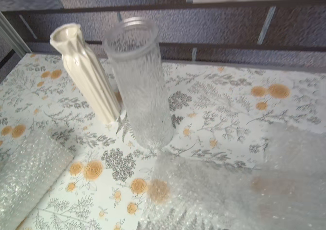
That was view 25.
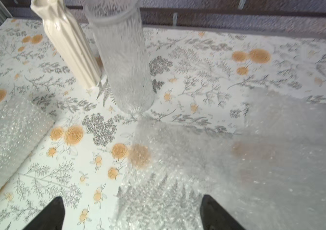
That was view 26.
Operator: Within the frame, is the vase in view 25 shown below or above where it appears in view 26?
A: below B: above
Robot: A
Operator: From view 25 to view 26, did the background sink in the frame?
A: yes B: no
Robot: B
